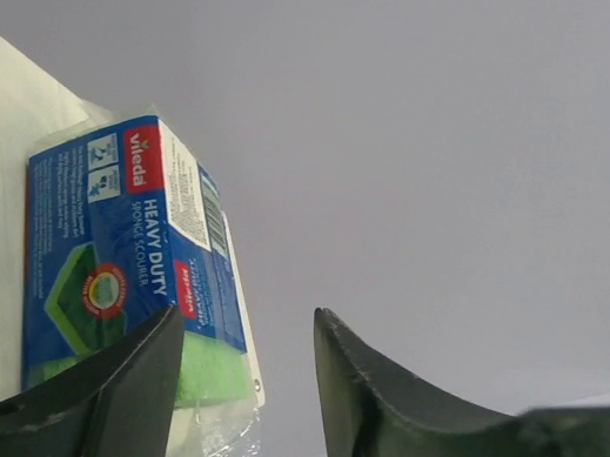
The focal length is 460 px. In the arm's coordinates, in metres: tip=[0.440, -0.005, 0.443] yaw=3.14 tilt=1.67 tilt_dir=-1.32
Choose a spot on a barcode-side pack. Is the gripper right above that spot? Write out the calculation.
Barcode-side pack: pixel (127, 232)
Spot straight below the gripper: (17, 380)
Offset right in the image ≈ -0.024 m, ignoring height (the point only appears right of the landing spot because of the viewpoint)
Offset up in the image ≈ 0.038 m
Image right, in the arm's axes = (cos(yaw), sin(yaw)) = (cos(3.14), sin(3.14)) = (-1.000, 0.002)
Image up, in the arm's axes = (-sin(yaw), cos(yaw)) = (-0.002, -1.000)
Move = offset right * image right + offset up * image up = -0.024 * (-1.000, 0.002) + 0.038 * (-0.002, -1.000) = (0.024, -0.038) m
New position = tip + move = (0.440, -0.005) + (0.024, -0.038) = (0.464, -0.043) m
Length of the move = sqrt(0.024^2 + (-0.038)^2) = 0.045 m
Lined up (within 0.02 m)? 0.045 >= 0.02, so no
